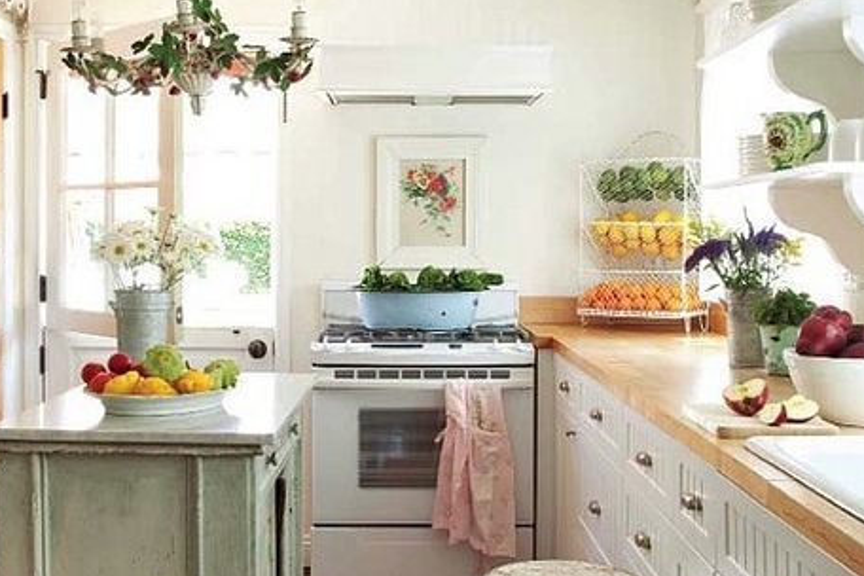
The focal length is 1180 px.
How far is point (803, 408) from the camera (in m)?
2.016
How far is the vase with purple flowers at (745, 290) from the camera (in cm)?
302.3
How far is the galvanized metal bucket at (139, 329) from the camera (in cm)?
251.4
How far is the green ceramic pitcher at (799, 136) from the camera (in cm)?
257.0
